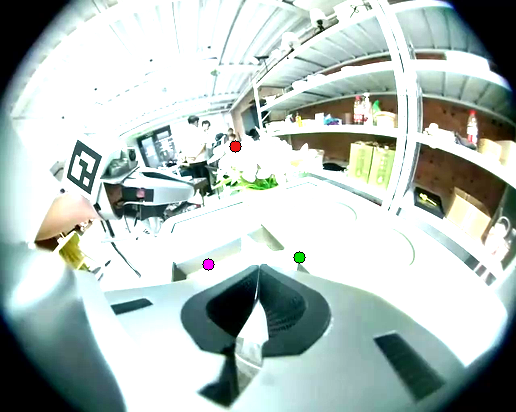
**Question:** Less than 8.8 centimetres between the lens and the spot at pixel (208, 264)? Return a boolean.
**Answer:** false

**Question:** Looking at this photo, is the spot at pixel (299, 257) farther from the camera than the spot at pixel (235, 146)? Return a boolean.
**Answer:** false

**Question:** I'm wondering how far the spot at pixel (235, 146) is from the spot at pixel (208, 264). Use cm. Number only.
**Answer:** 21.9

